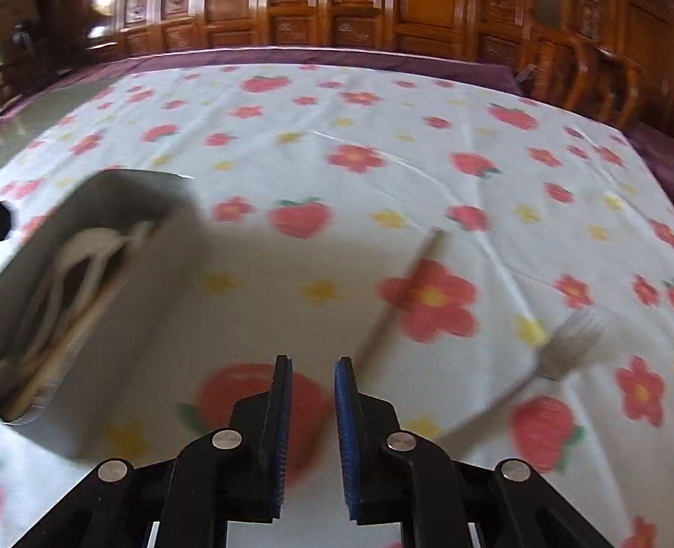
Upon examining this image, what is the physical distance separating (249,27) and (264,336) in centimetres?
131.1

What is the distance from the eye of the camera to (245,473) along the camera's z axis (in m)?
0.07

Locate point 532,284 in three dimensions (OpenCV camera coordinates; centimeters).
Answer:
(15.0, 0.8, 25.7)

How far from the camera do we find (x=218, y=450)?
0.07 meters

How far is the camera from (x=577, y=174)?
0.37m

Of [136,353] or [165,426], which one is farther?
[136,353]

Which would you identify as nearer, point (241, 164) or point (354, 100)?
point (241, 164)

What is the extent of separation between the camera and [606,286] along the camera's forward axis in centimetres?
25.7

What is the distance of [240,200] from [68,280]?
0.16 meters

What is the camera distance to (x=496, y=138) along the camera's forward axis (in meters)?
0.41

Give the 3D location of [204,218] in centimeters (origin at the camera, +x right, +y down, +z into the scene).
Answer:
(-11.3, -4.8, 30.2)

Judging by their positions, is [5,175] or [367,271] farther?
[5,175]

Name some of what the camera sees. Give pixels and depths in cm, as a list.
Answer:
- fork (550,354): 21.4 cm
- tray (123,305): 18.4 cm
- chopstick (408,287): 25.4 cm

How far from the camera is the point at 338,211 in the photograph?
30.7 centimetres

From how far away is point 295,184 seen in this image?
333 mm

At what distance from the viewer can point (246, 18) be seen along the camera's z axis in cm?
108.9

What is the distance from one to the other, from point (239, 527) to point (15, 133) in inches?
32.96

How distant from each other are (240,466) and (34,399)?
211mm
